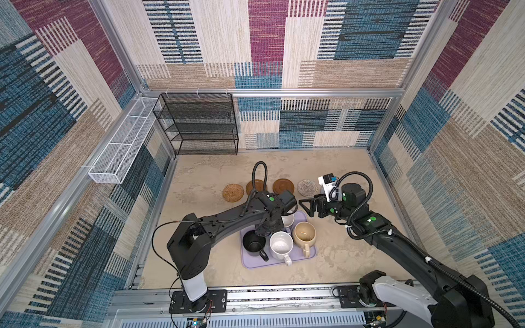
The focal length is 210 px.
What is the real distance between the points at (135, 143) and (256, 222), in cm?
52.4
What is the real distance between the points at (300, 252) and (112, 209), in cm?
73.7
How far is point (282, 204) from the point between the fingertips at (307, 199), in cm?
18.3
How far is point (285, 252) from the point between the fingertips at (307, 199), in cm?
21.6
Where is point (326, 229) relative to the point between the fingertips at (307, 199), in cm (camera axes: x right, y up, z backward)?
11.0, -15.1, -12.3
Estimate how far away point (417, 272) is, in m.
0.47
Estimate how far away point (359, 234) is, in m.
0.59
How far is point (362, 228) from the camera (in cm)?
58.2
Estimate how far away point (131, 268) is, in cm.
87.5
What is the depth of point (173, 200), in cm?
103.0
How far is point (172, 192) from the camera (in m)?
1.06
